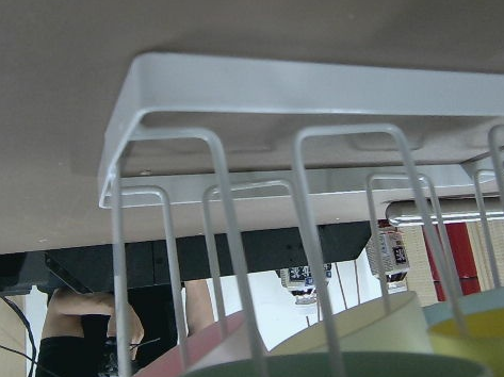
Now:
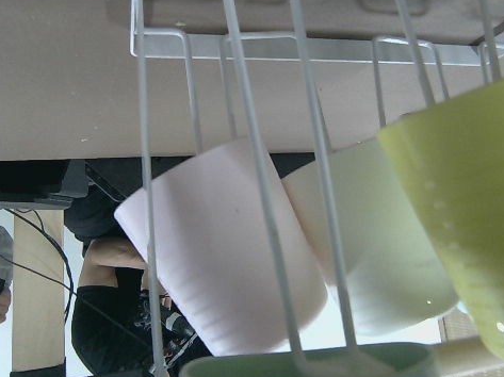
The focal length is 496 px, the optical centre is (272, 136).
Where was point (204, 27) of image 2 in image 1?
[181, 169]
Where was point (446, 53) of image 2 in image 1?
[440, 177]
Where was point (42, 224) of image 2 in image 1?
hidden
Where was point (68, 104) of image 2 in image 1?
[27, 222]
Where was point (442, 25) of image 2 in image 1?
[436, 153]
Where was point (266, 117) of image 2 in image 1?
[244, 215]
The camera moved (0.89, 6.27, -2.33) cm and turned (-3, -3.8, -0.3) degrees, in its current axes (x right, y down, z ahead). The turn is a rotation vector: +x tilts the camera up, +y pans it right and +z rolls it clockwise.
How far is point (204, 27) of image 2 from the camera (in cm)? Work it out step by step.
Same point in image 1: (181, 169)
Lens distortion: small
Corrected for the turn = (181, 169) rotated by (3, 3.8, 0.3) degrees = (215, 142)
Shift in y = 142 - 27 = 115 px
Pixels from centre = 142 - 136 = 6 px
Depth = (focal length * move down - pixels from centre * move ahead) / shift = (496 * 6.27 - 6 * (-2.33)) / 115 = (3109.92 - (-13.98)) / 115 = 3123.9 / 115 = 27.2 cm
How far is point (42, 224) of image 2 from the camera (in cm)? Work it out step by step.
Same point in image 1: hidden, so can't triangulate
Estimated depth ~ 104.1 cm
